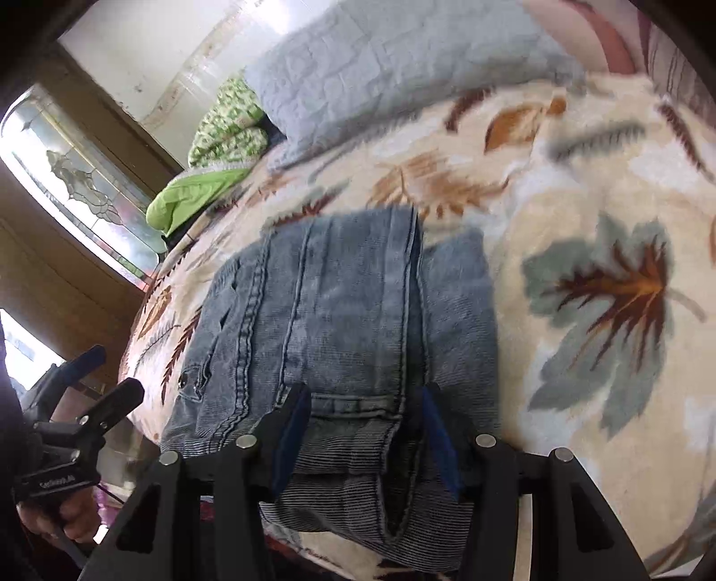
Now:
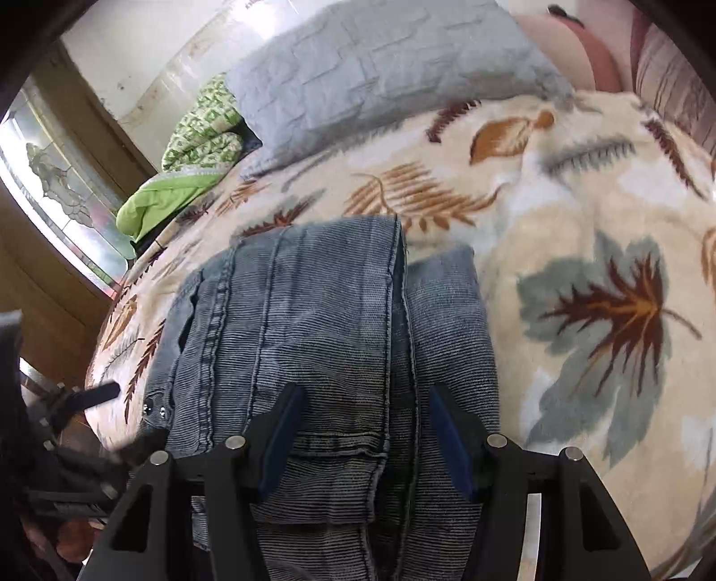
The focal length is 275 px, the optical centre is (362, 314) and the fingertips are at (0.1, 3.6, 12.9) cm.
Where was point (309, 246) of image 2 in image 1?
[337, 233]
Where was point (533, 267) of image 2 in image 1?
[538, 248]
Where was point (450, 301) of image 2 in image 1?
[458, 279]
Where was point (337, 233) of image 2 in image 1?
[361, 222]
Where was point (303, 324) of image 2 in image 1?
[331, 299]
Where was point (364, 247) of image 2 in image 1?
[385, 233]
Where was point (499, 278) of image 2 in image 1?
[507, 258]
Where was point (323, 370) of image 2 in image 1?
[347, 339]
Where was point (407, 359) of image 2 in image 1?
[420, 329]
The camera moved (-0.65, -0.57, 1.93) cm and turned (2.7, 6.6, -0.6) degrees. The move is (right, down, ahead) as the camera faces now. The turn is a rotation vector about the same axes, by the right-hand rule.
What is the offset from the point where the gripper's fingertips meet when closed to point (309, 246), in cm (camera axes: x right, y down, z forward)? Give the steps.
Match in image 1: (337, 233)
Lens distortion: small
With the camera's turn undone = (337, 233) rotated by (-2.7, -6.6, 0.6) degrees = (306, 245)
Shift in x = 306 − 309 = -3 px, too small to triangulate
Depth by eye ≈ 14.6 cm
Right of the camera ≈ -2.9 cm
Down from the camera ≈ -3.8 cm
From the fingertips = (right, down, depth) − fingertips = (-2.9, -3.8, 14.6) − (0.1, 3.6, 12.9) = (-3.0, -7.4, 1.7) cm
Is that point where the fingertips would close? no
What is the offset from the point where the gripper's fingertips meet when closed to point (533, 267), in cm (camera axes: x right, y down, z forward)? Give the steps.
Match in image 1: (538, 248)
Lens distortion: too large to triangulate
Depth by eye ≈ 12.7 cm
Right of the camera ≈ 9.3 cm
Down from the camera ≈ -2.6 cm
From the fingertips = (right, down, depth) − fingertips = (9.3, -2.6, 12.7) − (0.1, 3.6, 12.9) = (9.2, -6.2, -0.2) cm
Is that point where the fingertips would close? no
